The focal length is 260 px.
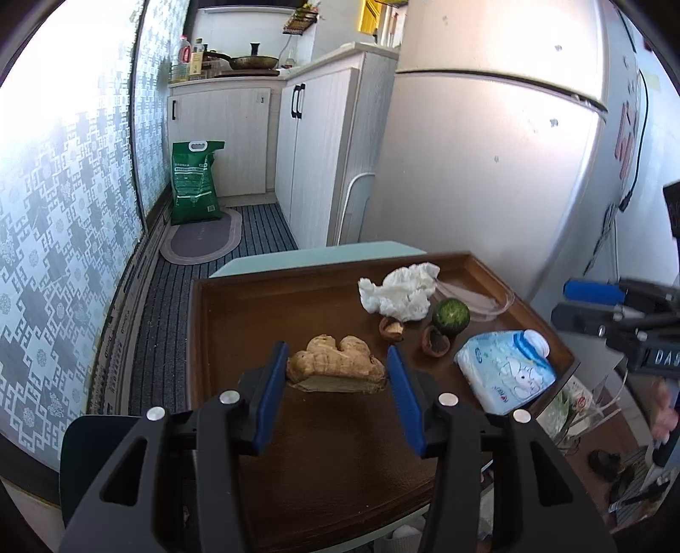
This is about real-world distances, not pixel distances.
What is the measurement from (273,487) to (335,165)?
580 millimetres

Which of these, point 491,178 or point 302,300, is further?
point 491,178

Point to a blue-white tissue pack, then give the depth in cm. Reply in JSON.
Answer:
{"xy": [506, 370], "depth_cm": 13.9}

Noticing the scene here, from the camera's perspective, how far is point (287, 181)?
40.61 inches

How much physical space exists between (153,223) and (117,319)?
1.841ft

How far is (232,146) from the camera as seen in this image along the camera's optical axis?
112.4cm

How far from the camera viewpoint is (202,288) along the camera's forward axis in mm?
166

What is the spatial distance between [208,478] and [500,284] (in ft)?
0.882

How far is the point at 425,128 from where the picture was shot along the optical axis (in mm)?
352

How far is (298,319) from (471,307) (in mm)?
144

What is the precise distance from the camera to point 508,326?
0.636 ft

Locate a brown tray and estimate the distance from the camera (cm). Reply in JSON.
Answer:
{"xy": [238, 323], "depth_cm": 16.6}

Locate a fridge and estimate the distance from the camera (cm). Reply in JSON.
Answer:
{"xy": [489, 162], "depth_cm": 25.9}

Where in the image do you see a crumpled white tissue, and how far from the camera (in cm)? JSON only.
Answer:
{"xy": [400, 292], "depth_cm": 18.4}

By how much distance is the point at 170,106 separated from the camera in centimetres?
85.0

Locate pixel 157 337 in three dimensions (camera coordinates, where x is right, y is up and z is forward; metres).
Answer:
(-0.521, -0.162, 0.612)

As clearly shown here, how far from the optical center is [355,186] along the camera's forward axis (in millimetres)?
564

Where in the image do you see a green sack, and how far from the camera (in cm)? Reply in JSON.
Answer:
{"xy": [194, 187], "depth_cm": 106.7}

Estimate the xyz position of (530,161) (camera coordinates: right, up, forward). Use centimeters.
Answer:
(21.2, 13.3, 20.5)

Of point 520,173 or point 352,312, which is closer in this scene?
point 352,312

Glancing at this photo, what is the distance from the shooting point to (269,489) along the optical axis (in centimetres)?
8.8

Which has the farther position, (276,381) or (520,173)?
(520,173)

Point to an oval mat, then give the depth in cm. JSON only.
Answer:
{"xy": [200, 238], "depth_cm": 104.0}
